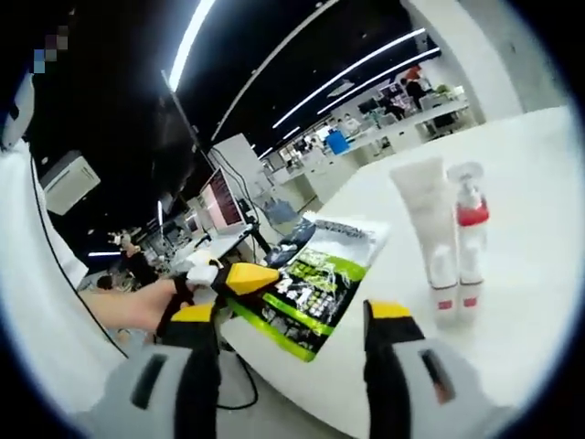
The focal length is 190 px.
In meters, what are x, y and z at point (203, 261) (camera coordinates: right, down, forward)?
(-0.121, 0.059, 0.242)

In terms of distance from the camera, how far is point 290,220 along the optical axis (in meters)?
3.85

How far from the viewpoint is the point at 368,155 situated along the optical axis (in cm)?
312.1

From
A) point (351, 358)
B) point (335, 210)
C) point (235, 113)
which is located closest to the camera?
point (351, 358)

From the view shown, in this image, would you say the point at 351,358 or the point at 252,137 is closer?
the point at 351,358

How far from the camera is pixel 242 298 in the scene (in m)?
0.17

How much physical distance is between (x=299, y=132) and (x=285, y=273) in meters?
6.03

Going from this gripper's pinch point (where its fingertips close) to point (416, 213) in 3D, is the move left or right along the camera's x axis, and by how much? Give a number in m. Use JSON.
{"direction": "right", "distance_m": 0.117}

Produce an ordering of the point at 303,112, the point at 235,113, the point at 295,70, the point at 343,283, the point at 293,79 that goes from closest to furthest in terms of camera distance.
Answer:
the point at 343,283 → the point at 295,70 → the point at 293,79 → the point at 235,113 → the point at 303,112

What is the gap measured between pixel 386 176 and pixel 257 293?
29.70 inches

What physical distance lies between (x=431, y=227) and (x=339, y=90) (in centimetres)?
606.3

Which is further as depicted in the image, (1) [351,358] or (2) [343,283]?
(1) [351,358]

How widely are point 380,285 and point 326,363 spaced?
0.507 feet

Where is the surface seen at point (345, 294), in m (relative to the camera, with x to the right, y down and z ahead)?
(0.043, 0.059, 0.138)

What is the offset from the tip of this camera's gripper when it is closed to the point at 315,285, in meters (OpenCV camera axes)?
(0.010, 0.000, 0.023)

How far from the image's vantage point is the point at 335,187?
285.4 centimetres

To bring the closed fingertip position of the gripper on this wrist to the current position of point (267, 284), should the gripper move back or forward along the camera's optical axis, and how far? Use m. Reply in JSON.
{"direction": "forward", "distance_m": 0.036}

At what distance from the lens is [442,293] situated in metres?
0.13

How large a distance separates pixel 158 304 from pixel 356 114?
6.01 metres

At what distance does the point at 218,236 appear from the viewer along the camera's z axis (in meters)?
0.91

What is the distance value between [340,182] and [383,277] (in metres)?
2.61

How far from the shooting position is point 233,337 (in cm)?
36.4

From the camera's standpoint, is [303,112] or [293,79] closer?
[293,79]

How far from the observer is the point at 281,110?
4703mm

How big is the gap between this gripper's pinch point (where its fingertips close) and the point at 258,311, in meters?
0.05

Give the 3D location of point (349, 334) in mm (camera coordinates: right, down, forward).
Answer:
(87, 170, 235)

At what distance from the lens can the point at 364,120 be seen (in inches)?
183.22
